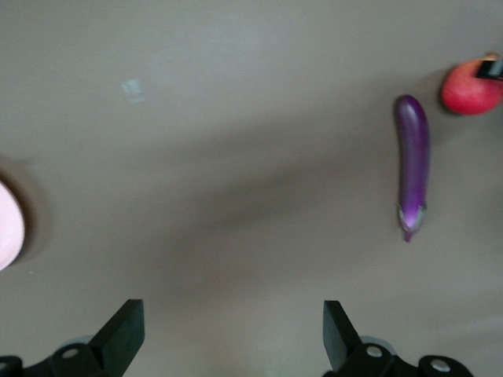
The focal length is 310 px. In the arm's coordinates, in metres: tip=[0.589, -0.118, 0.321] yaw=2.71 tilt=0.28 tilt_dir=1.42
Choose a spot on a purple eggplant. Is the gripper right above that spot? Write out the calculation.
Purple eggplant: at (409, 113)
Going straight down, the gripper lands at: (229, 158)
Error right in the picture ~ 0.265 m
Error up in the picture ~ 0.065 m
Picture right, in the arm's axes = (cos(yaw), sin(yaw)) = (cos(2.71), sin(2.71)) = (-0.908, 0.418)
Picture up, in the arm's axes = (-sin(yaw), cos(yaw)) = (-0.418, -0.908)
Move = error right * picture right + error up * picture up = 0.265 * (-0.908, 0.418) + 0.065 * (-0.418, -0.908) = (-0.268, 0.052) m
Goal = tip + move = (0.589, -0.118) + (-0.268, 0.052) = (0.321, -0.066) m
Length of the move = sqrt((-0.268)**2 + 0.052**2) = 0.273 m
Lined up (within 0.02 m)? 0.273 >= 0.02, so no
